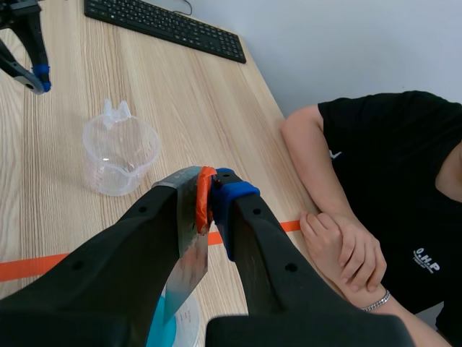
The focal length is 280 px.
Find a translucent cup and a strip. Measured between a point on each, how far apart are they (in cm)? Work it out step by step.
Translucent cup: at (123, 144), depth ≈ 41.7 cm
Strip: at (34, 267), depth ≈ 30.8 cm
Gap across the image ≈ 15.6 cm
Depth gap = 41.7 - 30.8 = 10.9 cm
Distance = √(gap across the image² + depth gap²) = √(15.6² + 10.9²) = 19.0 cm
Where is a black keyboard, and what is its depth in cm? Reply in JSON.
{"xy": [138, 16], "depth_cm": 65.8}
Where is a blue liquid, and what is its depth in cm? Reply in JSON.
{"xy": [162, 332], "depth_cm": 30.9}
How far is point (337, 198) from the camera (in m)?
0.554
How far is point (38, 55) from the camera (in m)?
0.309
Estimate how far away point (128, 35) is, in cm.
62.2
